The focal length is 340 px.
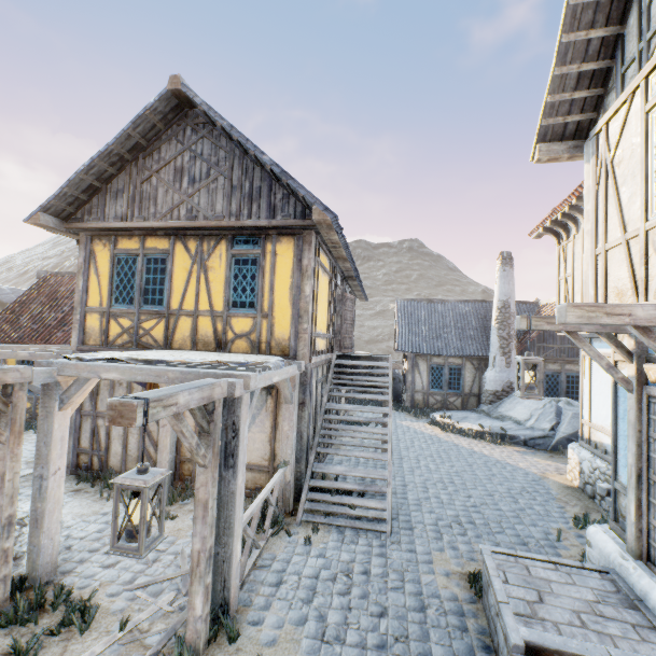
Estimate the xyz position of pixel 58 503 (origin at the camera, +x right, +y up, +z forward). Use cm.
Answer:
(-384, -250, 493)

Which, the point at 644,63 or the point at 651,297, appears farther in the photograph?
the point at 644,63

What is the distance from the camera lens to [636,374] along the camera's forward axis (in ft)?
14.4

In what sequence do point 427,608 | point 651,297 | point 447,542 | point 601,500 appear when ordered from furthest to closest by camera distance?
point 601,500, point 447,542, point 427,608, point 651,297

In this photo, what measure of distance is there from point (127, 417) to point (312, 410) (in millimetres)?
5799

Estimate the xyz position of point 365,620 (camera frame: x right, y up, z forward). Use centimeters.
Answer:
(47, -370, 443)

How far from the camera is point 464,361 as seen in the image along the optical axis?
17.6m

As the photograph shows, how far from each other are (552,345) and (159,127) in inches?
688

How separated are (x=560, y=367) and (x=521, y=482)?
9.43 m

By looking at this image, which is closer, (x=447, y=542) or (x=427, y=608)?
(x=427, y=608)

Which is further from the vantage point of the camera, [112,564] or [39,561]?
[112,564]

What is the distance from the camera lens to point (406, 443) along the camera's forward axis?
12.2 metres

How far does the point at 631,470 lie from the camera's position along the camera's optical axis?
4415 millimetres

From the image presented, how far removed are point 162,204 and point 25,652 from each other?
7.59 m

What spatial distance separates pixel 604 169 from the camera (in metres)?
5.03

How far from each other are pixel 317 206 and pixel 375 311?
72089mm

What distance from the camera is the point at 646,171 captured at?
4132 millimetres

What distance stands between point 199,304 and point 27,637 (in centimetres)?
569

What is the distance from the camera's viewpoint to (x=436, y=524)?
6868mm

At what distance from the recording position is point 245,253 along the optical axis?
7747 mm

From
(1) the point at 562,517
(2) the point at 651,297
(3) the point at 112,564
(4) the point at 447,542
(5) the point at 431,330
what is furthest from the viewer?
(5) the point at 431,330

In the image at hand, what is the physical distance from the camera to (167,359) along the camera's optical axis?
203 inches

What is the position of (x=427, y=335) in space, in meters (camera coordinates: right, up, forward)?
(5.21, -0.37, 18.24)
